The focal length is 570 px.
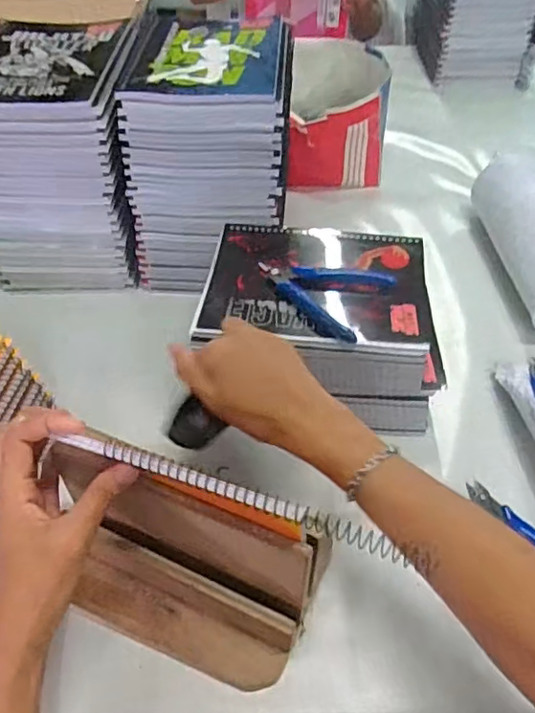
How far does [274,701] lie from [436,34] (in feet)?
3.415

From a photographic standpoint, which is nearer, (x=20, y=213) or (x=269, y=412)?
(x=269, y=412)

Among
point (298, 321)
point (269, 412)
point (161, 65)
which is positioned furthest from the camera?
point (161, 65)

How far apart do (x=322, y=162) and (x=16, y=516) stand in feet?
1.979

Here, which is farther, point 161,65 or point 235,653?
point 161,65

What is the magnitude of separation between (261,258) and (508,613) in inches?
14.12

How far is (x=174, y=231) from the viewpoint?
2.045 feet

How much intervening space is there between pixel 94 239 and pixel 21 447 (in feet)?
1.085

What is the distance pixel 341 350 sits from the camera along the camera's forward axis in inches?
18.89

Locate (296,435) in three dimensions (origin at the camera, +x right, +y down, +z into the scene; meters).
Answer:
(0.020, 0.055, 0.392)

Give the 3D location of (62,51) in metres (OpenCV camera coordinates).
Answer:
(-0.208, -0.309, 0.589)

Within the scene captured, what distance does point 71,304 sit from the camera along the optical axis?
0.678 meters

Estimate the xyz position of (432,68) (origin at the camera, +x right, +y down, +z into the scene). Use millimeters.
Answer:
(297, -519, 1043)

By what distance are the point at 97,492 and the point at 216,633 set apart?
15.0 cm

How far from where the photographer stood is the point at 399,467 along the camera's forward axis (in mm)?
365

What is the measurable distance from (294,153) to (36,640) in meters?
0.623

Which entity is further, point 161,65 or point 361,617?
point 161,65

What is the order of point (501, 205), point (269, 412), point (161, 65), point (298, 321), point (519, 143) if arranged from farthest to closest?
1. point (519, 143)
2. point (501, 205)
3. point (161, 65)
4. point (298, 321)
5. point (269, 412)

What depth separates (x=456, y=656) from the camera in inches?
16.38

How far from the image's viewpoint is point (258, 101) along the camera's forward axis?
0.531m

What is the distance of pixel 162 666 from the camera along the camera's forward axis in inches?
16.02

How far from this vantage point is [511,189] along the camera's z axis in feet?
2.146

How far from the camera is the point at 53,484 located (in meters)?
0.416
